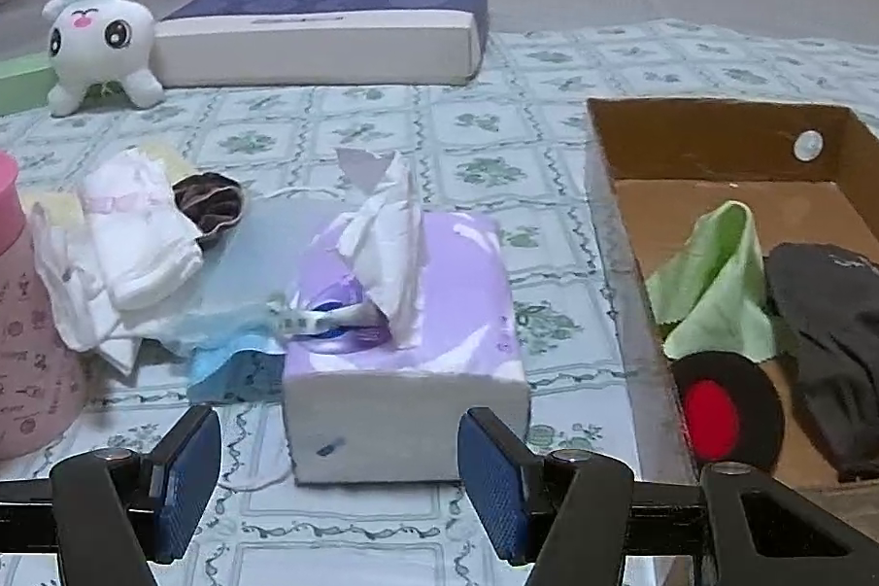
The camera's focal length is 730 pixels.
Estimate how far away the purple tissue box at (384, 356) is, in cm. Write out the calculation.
True size ≈ 9.6 cm
Edge pixels: (283, 377), (515, 331)
Apparent size = √((515 − 283)² + (377 − 331)²) = 237 px
Depth = focal length × true size / apparent size = 730 × 9.6 / 237 = 29.6 cm
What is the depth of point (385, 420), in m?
0.287
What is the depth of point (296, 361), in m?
0.287
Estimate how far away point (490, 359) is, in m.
0.278
